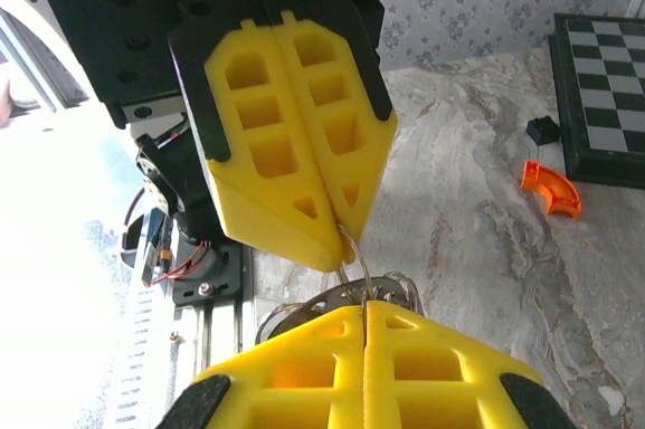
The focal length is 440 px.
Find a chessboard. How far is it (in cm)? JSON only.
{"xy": [637, 110], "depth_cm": 55.7}
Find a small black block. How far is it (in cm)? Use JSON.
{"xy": [542, 130], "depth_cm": 57.4}
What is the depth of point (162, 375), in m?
0.393
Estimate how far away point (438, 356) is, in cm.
7.2
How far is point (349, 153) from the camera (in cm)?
11.2
